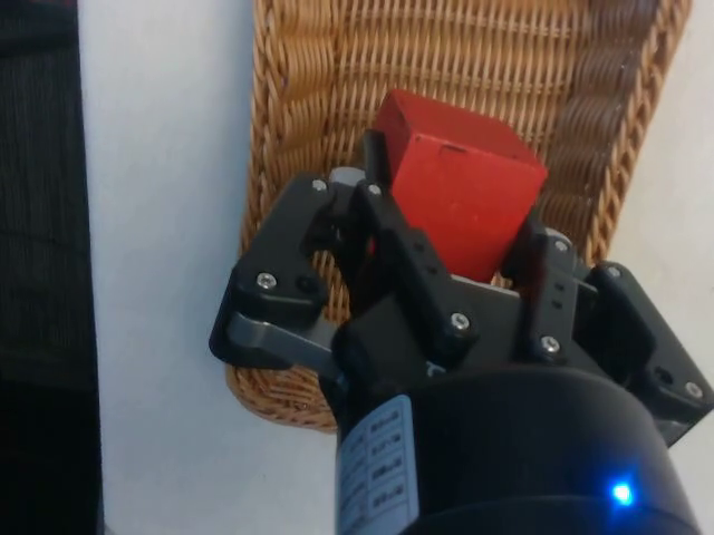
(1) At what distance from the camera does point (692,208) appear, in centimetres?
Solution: 40.2 centimetres.
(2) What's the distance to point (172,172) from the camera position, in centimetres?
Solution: 41.2 centimetres.
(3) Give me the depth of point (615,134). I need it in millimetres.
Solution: 328 millimetres.
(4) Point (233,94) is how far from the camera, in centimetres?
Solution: 39.1 centimetres.
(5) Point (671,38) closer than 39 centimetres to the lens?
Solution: Yep.
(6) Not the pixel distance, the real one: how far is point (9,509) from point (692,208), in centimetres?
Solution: 118.0 centimetres.
